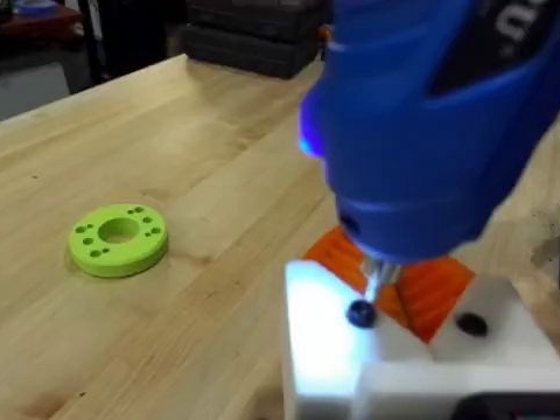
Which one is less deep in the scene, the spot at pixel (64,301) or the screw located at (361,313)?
the screw located at (361,313)

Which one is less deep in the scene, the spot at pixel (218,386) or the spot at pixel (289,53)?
the spot at pixel (218,386)

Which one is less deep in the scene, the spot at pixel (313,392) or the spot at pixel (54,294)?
the spot at pixel (313,392)

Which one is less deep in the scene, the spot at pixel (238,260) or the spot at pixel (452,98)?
the spot at pixel (452,98)

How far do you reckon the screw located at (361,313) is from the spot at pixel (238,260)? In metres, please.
0.292 m

